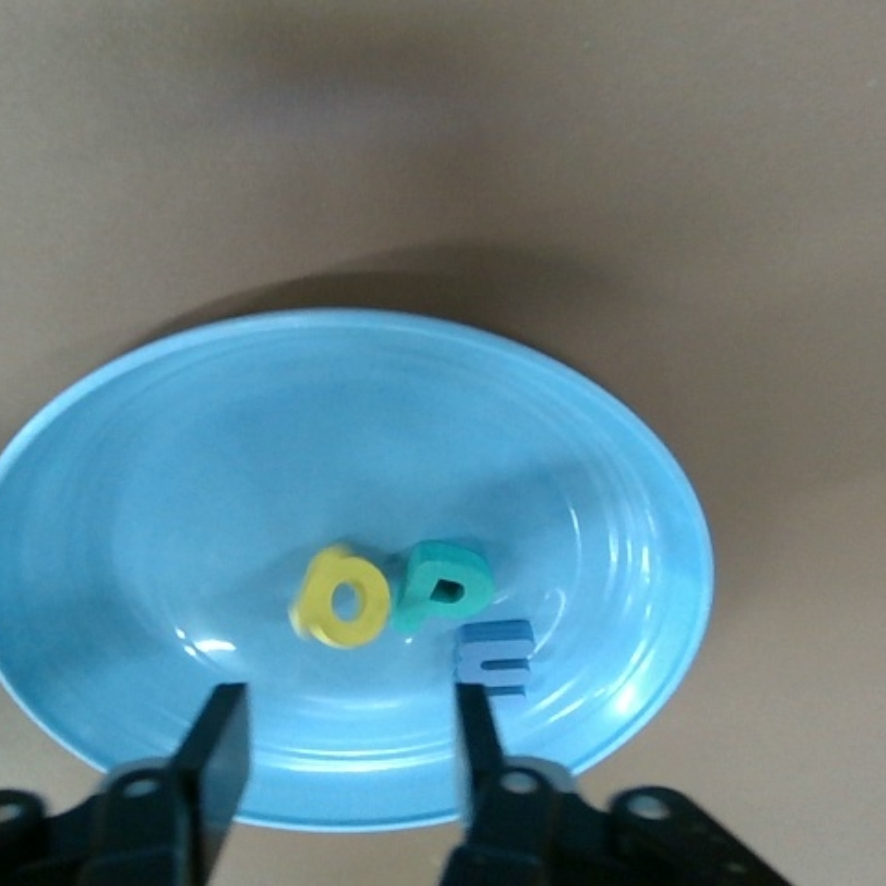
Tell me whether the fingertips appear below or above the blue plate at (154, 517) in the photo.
below
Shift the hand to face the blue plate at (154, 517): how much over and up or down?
left 0.055 m; up 0.042 m
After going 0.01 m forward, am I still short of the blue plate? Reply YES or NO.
YES
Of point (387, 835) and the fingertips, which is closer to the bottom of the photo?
point (387, 835)
